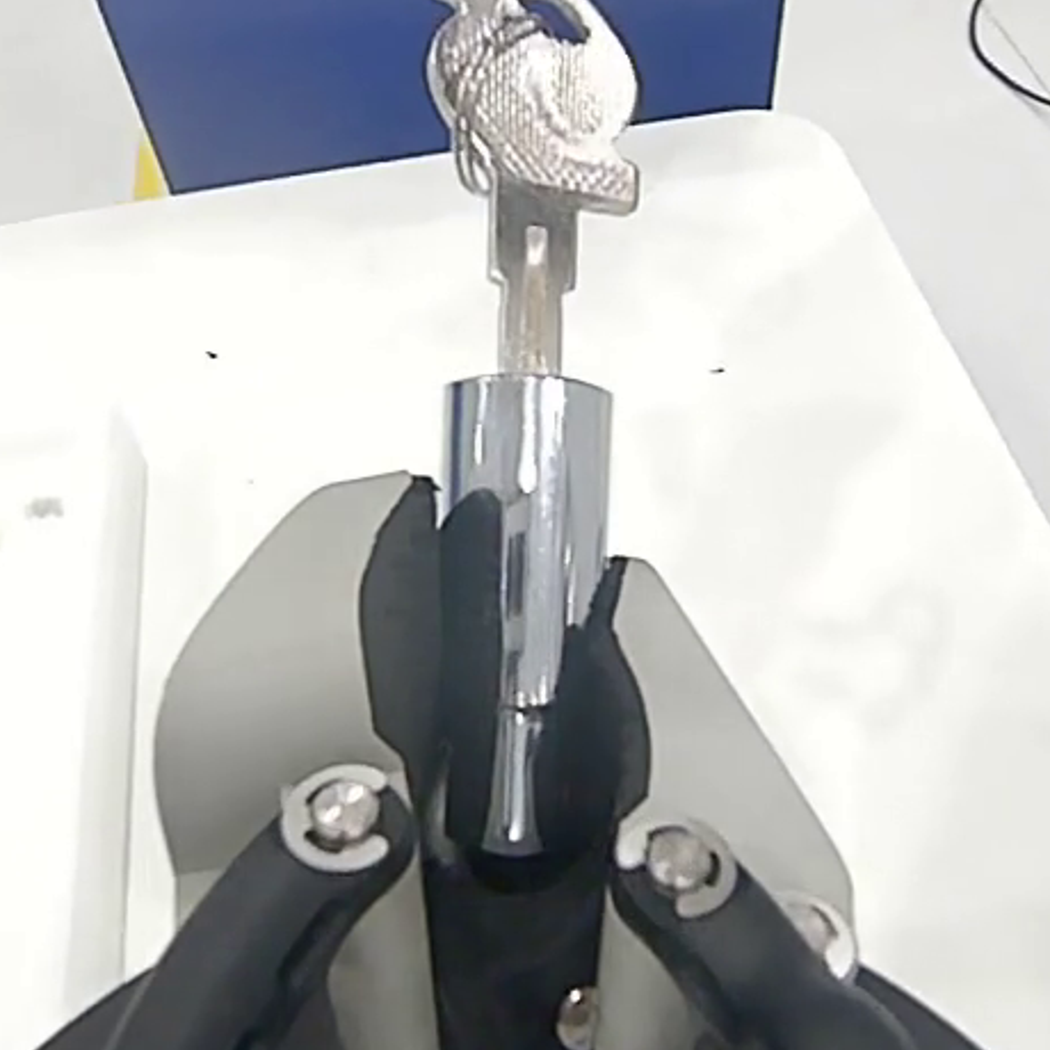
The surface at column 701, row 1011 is 11.6 inches above the table.
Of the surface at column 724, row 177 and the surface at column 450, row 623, the surface at column 724, row 177 is lower.
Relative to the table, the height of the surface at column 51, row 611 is 1.4 inches.
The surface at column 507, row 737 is 11.0 inches above the table.
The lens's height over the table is 14.9 inches.
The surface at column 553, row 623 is 11.1 inches above the table.
